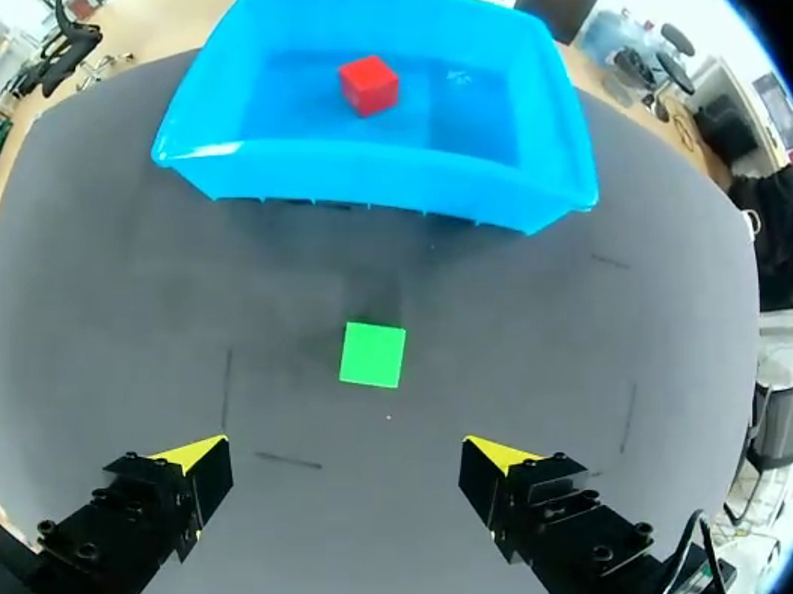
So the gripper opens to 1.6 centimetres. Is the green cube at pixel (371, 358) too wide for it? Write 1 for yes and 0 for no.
1
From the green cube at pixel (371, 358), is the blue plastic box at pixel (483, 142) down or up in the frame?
up
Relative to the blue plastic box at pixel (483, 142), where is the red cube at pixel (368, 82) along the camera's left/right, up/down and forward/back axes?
left: 8.1 centimetres; up: 2.5 centimetres; back: 2.6 centimetres
